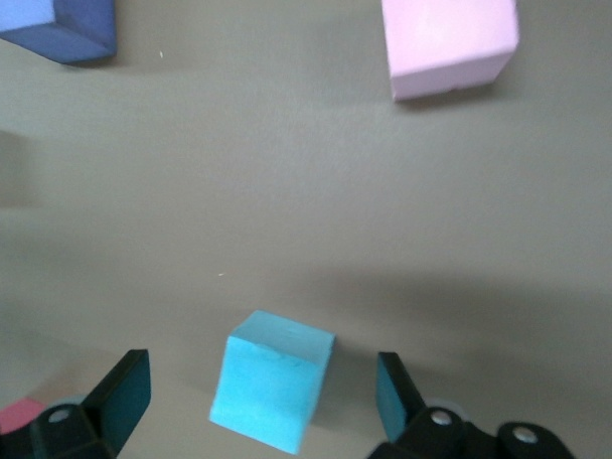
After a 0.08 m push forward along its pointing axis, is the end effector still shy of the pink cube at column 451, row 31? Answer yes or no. No.
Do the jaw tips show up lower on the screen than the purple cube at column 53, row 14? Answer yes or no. Yes.
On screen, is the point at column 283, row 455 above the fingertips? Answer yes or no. No.
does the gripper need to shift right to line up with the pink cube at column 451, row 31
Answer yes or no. Yes.
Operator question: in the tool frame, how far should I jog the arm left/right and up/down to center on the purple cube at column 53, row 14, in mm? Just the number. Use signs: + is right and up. [-152, 187]
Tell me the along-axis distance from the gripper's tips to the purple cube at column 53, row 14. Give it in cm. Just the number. 12.5
